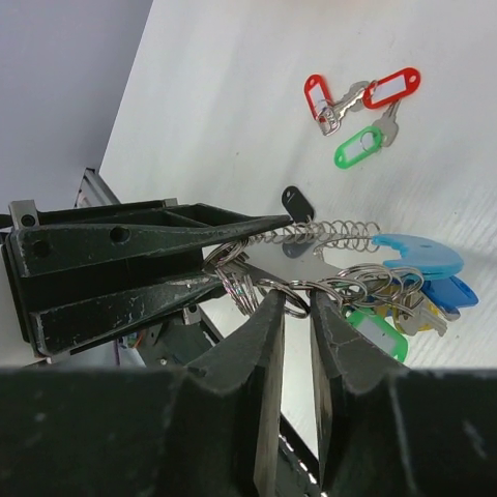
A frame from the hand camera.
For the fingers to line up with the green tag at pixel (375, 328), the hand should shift 0.03 m right.
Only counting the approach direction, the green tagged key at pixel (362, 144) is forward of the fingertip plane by 0.19 m.
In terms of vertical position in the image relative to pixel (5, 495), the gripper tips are further up.
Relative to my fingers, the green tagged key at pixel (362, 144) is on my right.
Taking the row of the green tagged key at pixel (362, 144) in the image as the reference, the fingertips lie below it.
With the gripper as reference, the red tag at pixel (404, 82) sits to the right.
